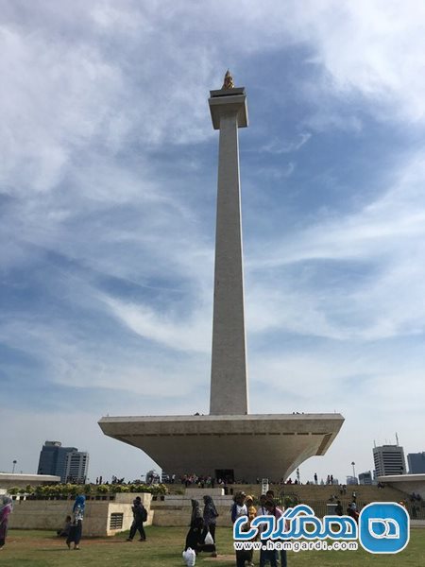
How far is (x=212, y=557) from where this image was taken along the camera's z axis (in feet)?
33.0

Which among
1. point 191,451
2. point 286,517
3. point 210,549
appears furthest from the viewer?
point 191,451

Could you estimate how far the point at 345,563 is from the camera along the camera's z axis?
31.8 feet

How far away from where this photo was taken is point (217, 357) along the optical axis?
35.7m

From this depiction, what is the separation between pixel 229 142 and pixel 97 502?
33.5m

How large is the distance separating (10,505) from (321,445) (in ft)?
92.4

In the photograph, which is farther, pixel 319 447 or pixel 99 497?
pixel 319 447

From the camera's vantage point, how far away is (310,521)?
8664 millimetres

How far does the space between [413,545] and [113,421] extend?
2188cm

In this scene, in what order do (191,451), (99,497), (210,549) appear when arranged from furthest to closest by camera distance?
(191,451), (99,497), (210,549)

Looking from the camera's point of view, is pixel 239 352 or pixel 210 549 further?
pixel 239 352

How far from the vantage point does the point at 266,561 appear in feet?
29.3

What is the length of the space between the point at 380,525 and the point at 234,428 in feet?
68.1

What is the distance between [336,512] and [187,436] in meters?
13.2

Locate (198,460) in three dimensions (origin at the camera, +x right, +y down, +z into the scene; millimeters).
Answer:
(-891, 11519, 33188)

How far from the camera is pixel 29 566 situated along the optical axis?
8922mm

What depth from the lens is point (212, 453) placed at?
106 ft

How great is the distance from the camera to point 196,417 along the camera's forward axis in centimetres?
3047

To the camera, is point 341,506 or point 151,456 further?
point 151,456

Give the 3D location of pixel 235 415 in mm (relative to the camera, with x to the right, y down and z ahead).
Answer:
(1422, 8098, 31359)

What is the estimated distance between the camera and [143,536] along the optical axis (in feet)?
44.1

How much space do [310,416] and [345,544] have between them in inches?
784

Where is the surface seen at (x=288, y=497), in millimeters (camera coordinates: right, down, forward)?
(3220, 9060, 21609)
